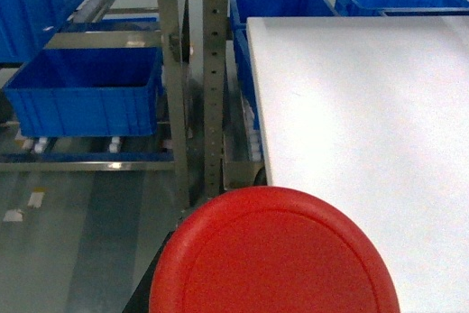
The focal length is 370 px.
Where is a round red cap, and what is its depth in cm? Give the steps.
Position in the image: (274, 286)
Opposite edges: (152, 279), (390, 279)
Span in the image = 390 - 152 = 238 px
Real span: about 4.2 cm
Depth = focal length * real span / span in the image = 370 * 4.2 / 238 = 6.5 cm
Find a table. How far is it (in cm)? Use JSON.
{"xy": [373, 146], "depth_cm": 43.5}
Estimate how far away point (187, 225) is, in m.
0.067
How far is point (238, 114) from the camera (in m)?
1.071
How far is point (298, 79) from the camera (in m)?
0.519
